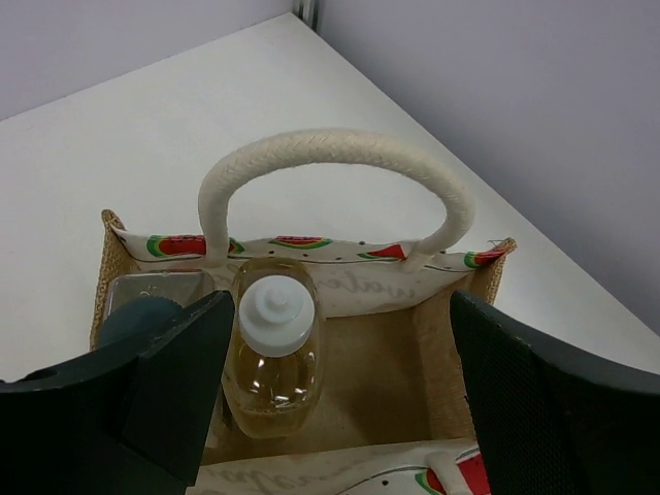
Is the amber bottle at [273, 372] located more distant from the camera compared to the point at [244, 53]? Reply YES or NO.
NO

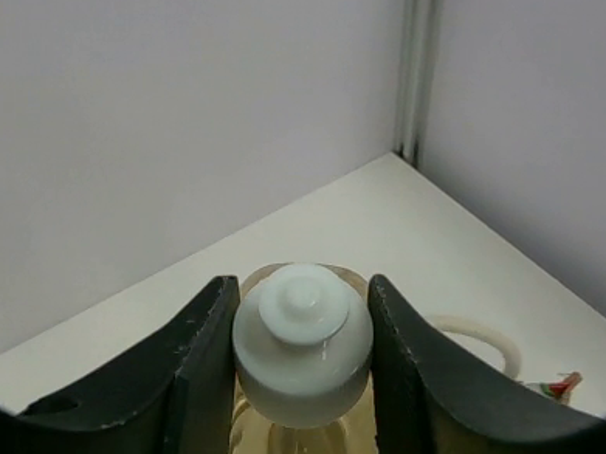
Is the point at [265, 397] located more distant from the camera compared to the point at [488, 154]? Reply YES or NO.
NO

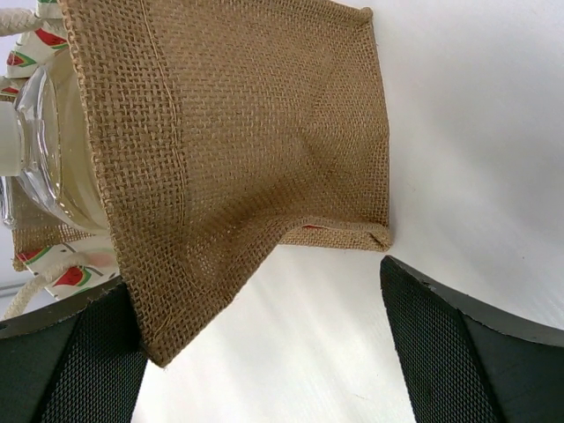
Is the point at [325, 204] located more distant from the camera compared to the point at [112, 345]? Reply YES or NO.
YES

